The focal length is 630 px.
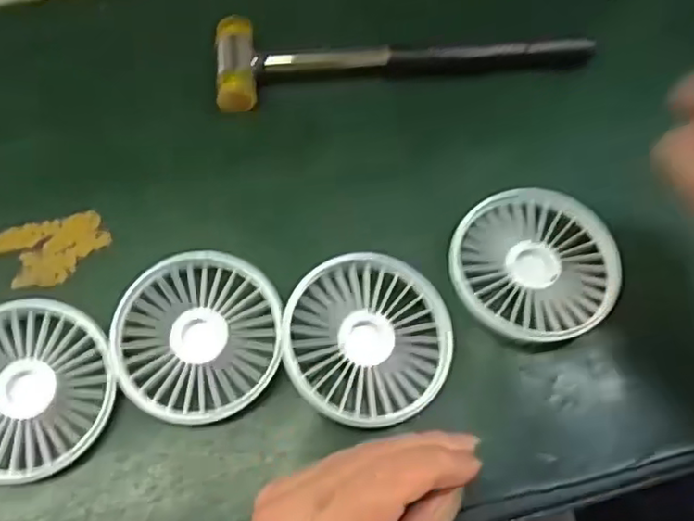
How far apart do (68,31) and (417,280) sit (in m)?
0.294

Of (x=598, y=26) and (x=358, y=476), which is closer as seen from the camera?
(x=358, y=476)

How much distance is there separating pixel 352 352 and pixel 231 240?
97 mm

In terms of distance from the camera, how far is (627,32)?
2.054 feet

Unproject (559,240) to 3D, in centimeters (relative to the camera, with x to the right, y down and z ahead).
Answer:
(11.9, -1.1, 36.2)

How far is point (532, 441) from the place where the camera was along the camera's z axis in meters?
0.325

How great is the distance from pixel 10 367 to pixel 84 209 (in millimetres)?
102

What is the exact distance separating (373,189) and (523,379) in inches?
5.79

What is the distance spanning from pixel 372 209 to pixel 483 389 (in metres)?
0.130

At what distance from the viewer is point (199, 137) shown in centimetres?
38.8

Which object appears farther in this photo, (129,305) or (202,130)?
(202,130)

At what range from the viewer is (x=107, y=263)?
1.166 ft

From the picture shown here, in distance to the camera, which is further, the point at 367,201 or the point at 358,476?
the point at 367,201

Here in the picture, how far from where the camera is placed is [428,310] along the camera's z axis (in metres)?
0.347

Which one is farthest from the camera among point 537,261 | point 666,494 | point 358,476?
point 666,494

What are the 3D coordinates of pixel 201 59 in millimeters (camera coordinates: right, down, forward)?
(-94, -129, 409)

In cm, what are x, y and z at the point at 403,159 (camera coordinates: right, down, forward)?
(3.6, -6.5, 41.2)

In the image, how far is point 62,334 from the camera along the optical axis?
0.329m

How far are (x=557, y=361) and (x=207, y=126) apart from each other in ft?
0.808

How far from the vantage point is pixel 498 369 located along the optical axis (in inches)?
13.40

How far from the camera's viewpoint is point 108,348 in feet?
1.061

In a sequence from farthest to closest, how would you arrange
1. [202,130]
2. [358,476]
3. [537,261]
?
[202,130] > [537,261] > [358,476]

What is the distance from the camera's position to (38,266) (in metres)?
0.353
